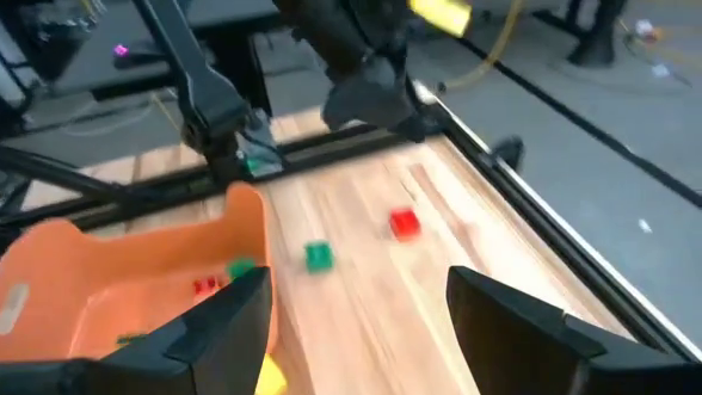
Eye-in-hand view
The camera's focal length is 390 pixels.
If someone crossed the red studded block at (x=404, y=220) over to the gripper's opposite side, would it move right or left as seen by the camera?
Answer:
left
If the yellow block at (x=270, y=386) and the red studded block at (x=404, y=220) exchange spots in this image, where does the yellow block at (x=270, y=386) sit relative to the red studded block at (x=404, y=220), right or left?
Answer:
right
